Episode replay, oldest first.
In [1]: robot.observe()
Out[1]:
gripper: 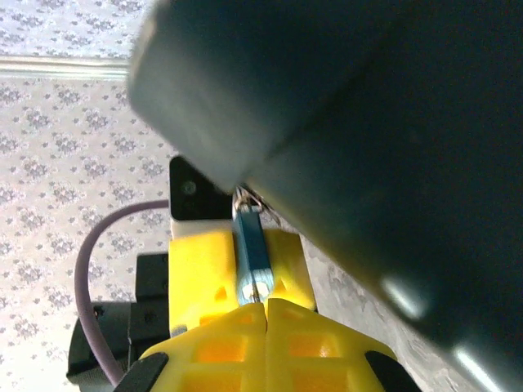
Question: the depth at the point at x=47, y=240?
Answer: 70.2 cm

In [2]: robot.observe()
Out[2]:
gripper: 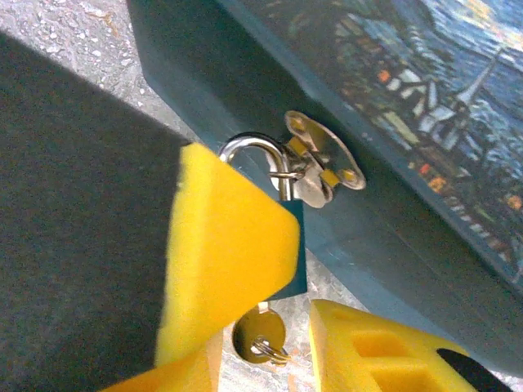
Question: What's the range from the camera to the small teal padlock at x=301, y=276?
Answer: 8.0 cm

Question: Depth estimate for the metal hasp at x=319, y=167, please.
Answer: 8.7 cm

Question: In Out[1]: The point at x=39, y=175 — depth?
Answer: 71.7 cm

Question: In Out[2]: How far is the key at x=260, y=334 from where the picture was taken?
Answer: 7.9 cm

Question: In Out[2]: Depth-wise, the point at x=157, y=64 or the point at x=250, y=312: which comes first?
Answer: the point at x=250, y=312

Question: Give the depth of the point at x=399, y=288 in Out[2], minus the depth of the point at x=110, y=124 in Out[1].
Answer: -63.9 cm

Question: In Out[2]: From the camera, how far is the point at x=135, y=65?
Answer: 16.5 cm

